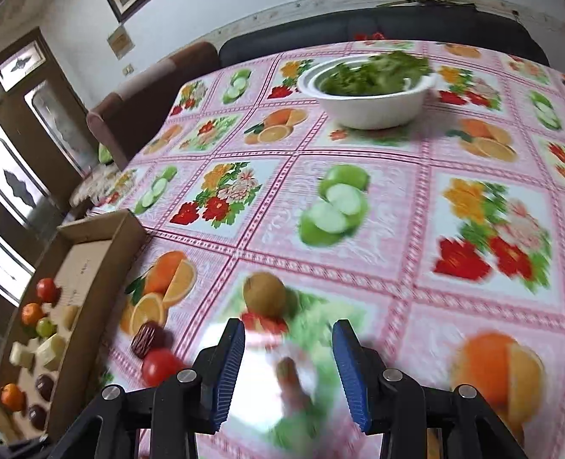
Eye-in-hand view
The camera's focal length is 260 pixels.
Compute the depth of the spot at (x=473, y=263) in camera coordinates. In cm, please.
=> 13.0 cm
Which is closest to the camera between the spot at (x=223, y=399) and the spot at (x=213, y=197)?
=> the spot at (x=223, y=399)
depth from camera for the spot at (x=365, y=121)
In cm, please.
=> 23.1 cm
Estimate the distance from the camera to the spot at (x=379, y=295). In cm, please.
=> 14.1 cm
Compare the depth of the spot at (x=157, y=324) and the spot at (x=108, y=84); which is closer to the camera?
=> the spot at (x=157, y=324)
